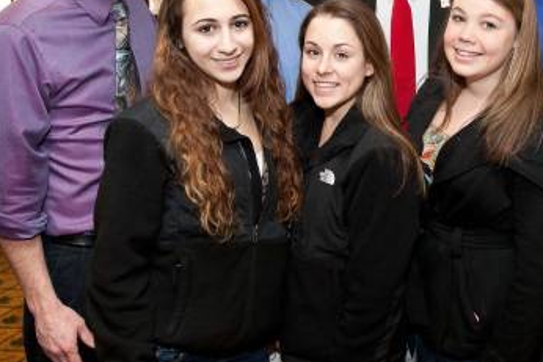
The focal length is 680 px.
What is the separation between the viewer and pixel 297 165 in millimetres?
1682

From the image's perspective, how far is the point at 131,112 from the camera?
150cm

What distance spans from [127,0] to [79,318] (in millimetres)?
852

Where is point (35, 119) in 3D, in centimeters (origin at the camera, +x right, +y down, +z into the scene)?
(-56, -15, 170)

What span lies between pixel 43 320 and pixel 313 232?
72 cm

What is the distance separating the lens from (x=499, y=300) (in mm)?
1535

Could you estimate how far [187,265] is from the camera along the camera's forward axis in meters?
1.52

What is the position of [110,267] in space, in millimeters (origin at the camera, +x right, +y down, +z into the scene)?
(-331, 177, 1486)

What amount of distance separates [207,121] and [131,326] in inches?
18.3

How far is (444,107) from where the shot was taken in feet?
5.77

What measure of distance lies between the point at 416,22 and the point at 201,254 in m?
1.31

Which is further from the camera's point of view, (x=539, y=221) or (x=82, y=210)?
(x=82, y=210)

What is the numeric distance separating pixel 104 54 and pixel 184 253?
61 centimetres

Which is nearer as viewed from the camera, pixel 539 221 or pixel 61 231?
pixel 539 221

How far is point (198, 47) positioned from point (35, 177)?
533 millimetres

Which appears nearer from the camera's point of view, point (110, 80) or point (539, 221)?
point (539, 221)

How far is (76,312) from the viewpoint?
183 centimetres

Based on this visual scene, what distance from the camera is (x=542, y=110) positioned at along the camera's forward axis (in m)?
1.50

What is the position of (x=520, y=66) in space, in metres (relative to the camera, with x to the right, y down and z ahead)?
(0.58, -0.27, 1.53)

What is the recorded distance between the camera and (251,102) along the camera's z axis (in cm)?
168

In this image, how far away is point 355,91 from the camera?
1.66 m
